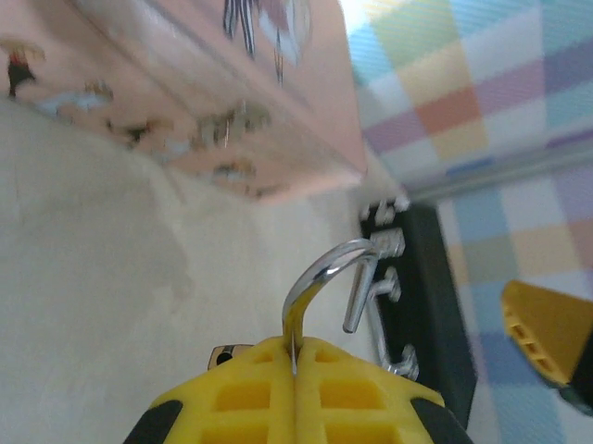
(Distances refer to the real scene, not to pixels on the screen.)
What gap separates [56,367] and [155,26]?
5.34 inches

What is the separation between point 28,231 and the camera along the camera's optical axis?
0.483ft

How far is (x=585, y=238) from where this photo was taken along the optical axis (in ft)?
2.012

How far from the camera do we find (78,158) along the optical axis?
0.566 ft

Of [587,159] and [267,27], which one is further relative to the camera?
[587,159]

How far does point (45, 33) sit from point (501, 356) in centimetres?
72.9

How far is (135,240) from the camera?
189 mm

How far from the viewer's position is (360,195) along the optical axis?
19.75 inches

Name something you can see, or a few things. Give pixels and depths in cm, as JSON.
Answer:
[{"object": "thin silvery shackle", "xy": [315, 270], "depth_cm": 7.9}]

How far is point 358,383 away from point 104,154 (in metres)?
0.171

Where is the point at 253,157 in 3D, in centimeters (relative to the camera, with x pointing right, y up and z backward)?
(-2.2, 3.9, -21.5)

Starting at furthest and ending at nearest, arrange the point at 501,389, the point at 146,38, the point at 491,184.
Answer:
the point at 491,184
the point at 501,389
the point at 146,38

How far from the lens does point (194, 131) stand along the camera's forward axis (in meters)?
0.185

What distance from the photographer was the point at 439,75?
0.507m

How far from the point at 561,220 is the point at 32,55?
2.531 feet

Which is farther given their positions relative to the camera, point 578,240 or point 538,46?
point 578,240

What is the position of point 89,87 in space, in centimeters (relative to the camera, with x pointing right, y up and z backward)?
(-8.3, 5.6, -14.9)

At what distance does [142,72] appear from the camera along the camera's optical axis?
0.468ft
